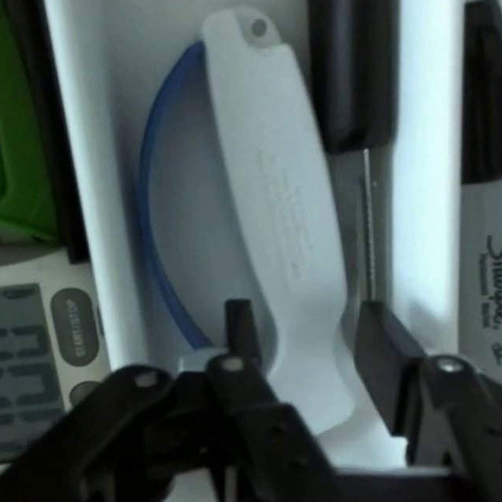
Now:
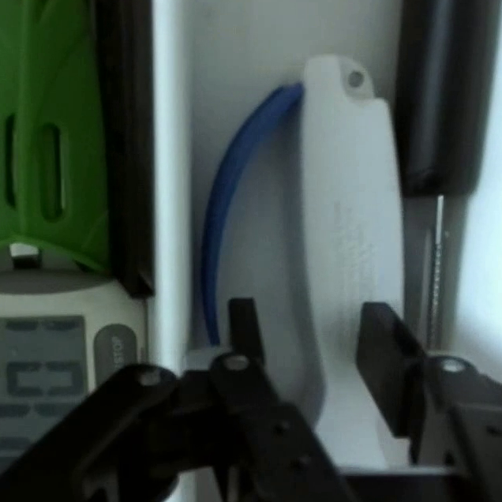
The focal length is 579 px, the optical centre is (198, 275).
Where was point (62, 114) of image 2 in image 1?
out of view
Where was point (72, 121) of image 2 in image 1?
[1, 101]
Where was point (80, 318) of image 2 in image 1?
[35, 286]
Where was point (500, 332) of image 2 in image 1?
[426, 263]
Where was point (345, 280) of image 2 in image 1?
[278, 226]
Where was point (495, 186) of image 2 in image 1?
[410, 121]
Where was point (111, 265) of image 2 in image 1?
[59, 234]
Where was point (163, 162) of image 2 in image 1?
[76, 136]
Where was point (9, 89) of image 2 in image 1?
out of view
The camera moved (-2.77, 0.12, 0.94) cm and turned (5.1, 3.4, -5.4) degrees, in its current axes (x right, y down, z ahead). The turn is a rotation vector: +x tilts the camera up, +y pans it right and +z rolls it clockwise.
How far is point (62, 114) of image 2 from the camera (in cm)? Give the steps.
Same point in image 1: out of view, so can't triangulate
Depth by eye ~ 15.6 cm
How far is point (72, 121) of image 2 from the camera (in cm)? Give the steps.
Same point in image 1: (1, 101)
Lens distortion: small
With the camera's turn undone = (1, 101) rotated by (-5.1, -3.4, 5.4) degrees = (-18, 134)
Disparity in x = -18 - 72 = -90 px
Pixels from centre = -18 - 198 = -216 px
Depth = (focal length * move right - pixels from centre * move ahead) / disparity = (579 * (-2.77) - (-216) * 0.94) / (-90) = (-1603.83 - (-203.04)) / (-90) = -1400.79 / (-90) = 15.6 cm
